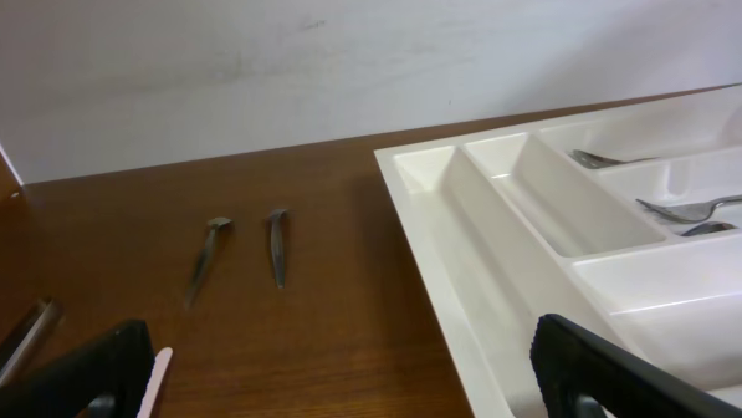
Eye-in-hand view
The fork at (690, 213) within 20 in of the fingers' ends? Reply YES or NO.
YES
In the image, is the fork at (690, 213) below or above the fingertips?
above
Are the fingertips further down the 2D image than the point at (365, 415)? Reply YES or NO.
NO
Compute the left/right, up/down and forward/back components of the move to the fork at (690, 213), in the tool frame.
12.2 in to the right, 3.9 in down, 9.6 in forward
